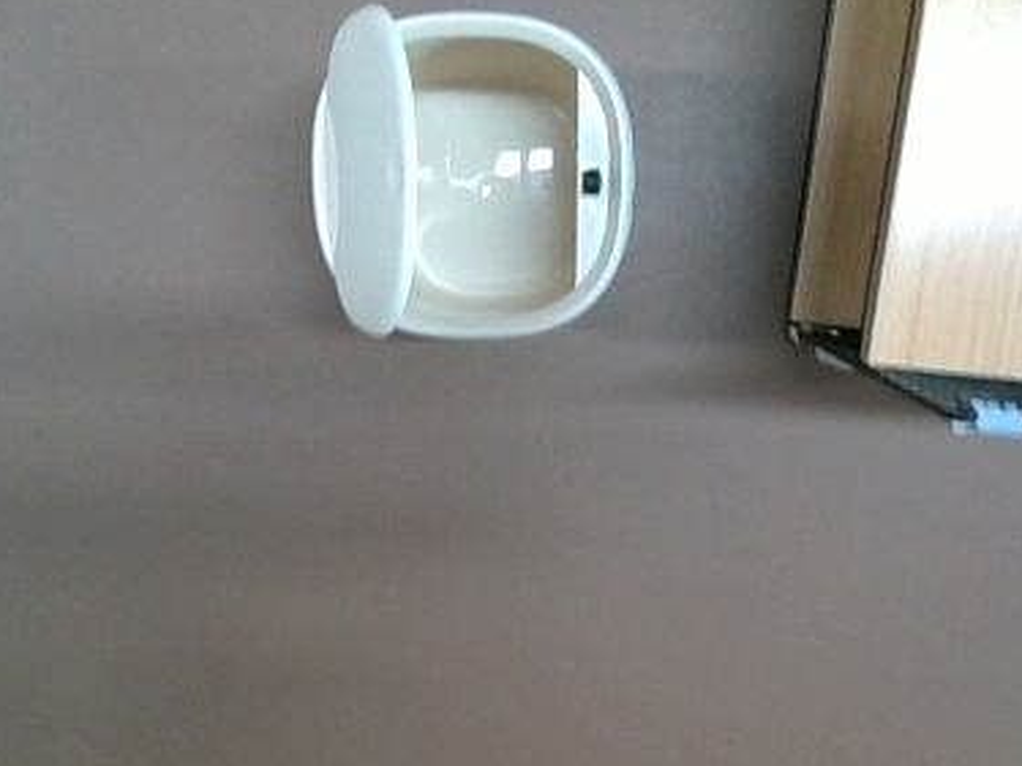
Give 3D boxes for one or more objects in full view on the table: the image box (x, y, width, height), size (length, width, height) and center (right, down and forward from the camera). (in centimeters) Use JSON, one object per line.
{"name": "white plastic trash bin", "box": [313, 5, 319, 333], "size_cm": [13.1, 12.7, 15.5], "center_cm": [-1.3, -9.3, 50.4]}

